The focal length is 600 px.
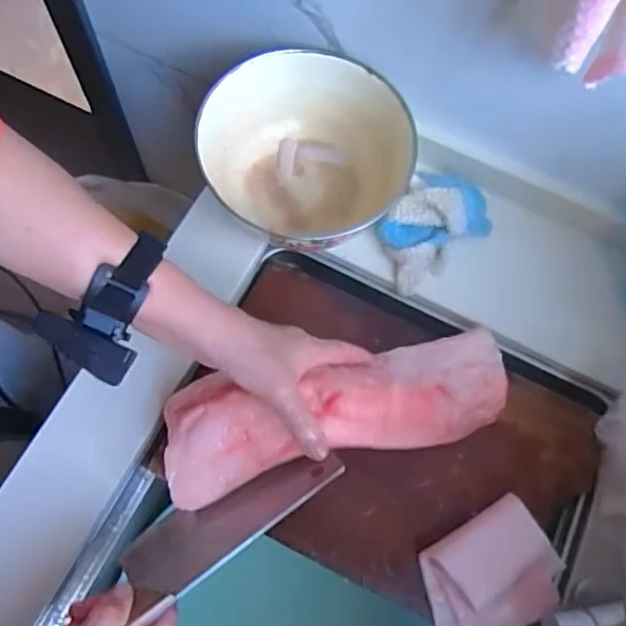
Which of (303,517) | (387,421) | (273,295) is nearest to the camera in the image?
(387,421)

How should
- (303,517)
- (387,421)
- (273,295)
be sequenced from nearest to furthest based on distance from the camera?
(387,421) → (303,517) → (273,295)

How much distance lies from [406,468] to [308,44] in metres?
0.43

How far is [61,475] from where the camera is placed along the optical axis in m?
0.52

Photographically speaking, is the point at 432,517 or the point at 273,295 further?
the point at 273,295

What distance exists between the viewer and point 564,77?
50.5 centimetres

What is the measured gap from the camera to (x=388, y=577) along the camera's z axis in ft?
1.68

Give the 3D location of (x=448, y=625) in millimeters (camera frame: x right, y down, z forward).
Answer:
(114, 262, 500)

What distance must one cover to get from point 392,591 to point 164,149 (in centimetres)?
71.4

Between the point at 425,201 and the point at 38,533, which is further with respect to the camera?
the point at 425,201

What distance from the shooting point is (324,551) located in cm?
52.7

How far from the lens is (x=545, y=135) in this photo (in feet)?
1.87

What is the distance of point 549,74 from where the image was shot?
1.672 ft

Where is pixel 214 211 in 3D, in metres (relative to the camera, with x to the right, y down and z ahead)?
(-0.099, -0.102, 0.597)

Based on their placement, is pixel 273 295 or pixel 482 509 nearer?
pixel 482 509

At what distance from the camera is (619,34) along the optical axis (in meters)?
0.38

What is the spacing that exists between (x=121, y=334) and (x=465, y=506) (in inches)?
13.11

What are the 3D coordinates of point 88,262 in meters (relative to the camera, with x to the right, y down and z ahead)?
(-0.147, -0.033, 0.391)

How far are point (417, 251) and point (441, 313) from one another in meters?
0.07

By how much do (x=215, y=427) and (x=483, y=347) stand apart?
25.4 cm

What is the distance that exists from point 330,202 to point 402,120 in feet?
0.35

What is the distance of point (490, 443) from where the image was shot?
1.836 feet

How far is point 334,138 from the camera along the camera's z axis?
0.62 metres
